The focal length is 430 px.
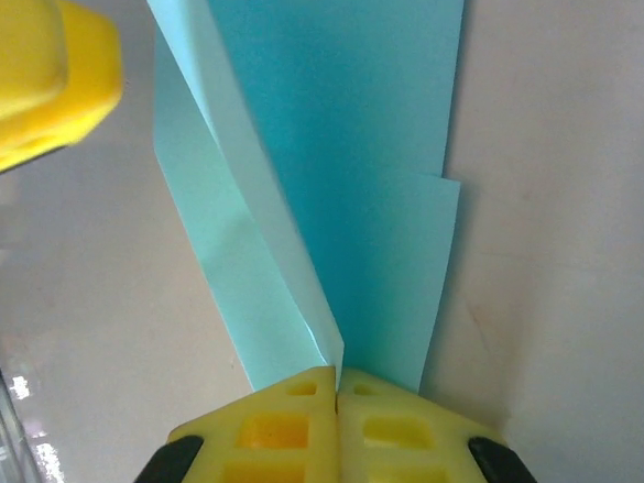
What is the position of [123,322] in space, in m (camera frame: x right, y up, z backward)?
(-0.076, -0.031, -0.168)

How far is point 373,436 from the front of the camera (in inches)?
2.85

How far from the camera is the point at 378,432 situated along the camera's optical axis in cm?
7.2

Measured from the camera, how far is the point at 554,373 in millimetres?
69

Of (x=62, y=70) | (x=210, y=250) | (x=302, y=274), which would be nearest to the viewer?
(x=62, y=70)

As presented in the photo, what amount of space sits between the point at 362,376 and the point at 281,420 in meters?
0.02

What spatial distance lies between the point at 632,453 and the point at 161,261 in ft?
0.43

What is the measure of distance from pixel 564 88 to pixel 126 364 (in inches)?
6.74

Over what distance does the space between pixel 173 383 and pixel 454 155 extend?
121mm

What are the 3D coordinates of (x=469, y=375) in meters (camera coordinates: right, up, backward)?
(0.027, -0.024, -0.078)

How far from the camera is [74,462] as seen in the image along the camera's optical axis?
0.22 metres

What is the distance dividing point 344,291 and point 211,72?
69 millimetres

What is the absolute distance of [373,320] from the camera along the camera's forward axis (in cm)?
8.8

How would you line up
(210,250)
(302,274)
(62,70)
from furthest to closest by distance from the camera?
1. (210,250)
2. (302,274)
3. (62,70)

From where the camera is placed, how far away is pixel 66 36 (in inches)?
2.68

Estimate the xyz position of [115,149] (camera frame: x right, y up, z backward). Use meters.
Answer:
(-0.076, 0.034, -0.159)

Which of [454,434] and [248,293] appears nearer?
[454,434]

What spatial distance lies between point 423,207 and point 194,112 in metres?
0.08

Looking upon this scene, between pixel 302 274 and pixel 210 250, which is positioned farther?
pixel 210 250

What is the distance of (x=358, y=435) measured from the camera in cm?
6.5

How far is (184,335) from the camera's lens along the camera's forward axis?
140mm

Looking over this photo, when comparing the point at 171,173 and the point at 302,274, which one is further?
the point at 171,173

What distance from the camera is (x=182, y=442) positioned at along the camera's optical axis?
0.06m
